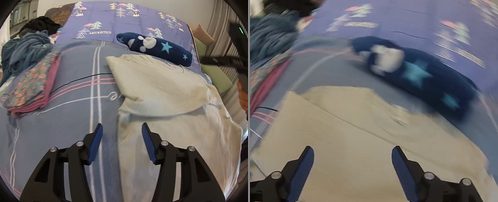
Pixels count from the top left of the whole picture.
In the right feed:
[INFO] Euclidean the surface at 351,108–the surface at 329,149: 9.0cm
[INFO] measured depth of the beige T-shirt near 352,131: 23.4cm
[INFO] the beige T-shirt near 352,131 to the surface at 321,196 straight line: 12.1cm
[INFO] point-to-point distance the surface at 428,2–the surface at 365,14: 39.7cm
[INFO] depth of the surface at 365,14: 70.5cm
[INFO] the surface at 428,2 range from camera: 64.3cm
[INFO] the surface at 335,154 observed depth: 20.5cm
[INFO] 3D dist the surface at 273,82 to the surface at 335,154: 38.9cm
